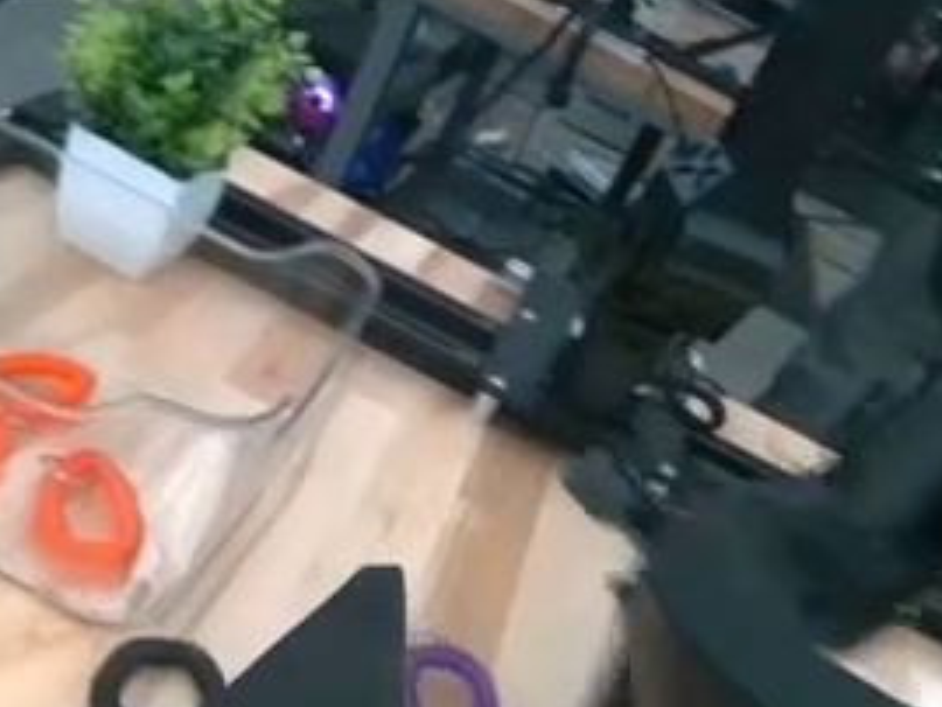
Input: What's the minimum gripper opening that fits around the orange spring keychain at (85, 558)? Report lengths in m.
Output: Roughly 0.041 m.
